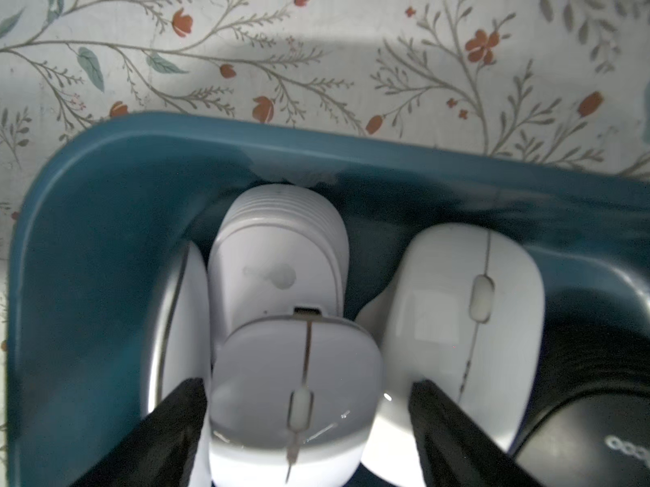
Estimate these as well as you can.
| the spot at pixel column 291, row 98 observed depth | 5 in |
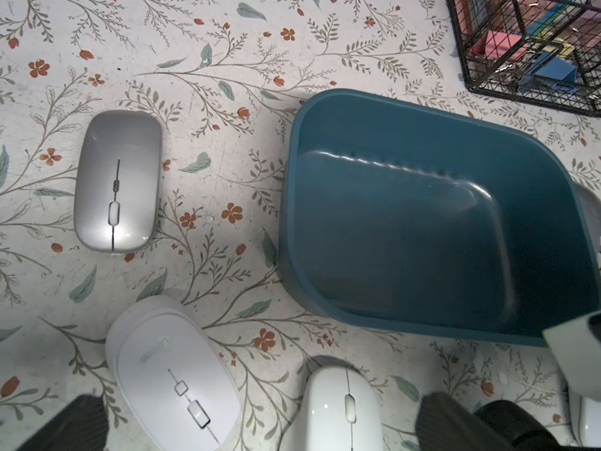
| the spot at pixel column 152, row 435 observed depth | 7 in |
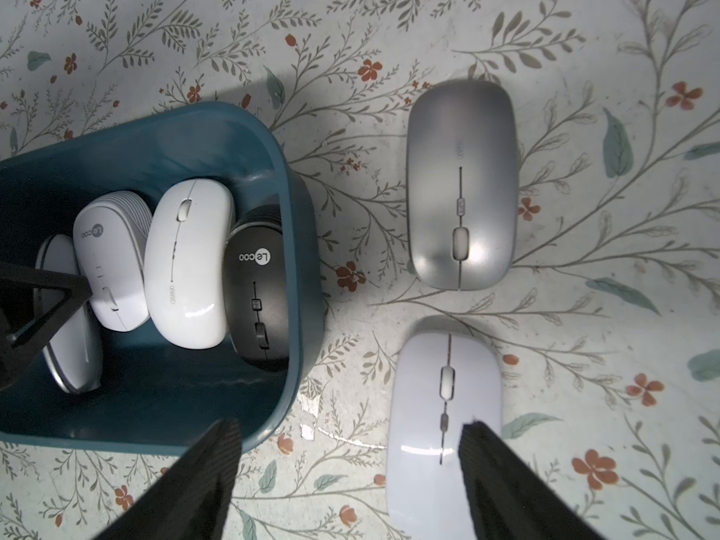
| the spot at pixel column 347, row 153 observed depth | 8 in |
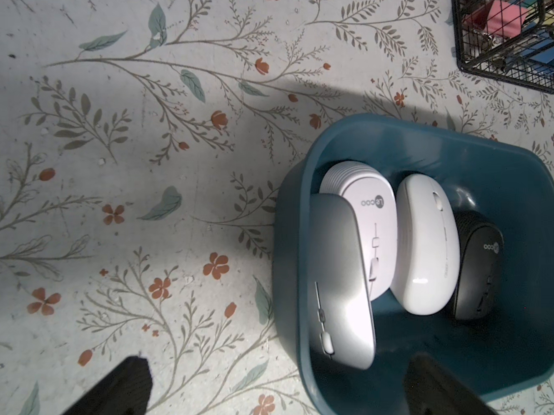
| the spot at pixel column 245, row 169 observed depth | 8 in |
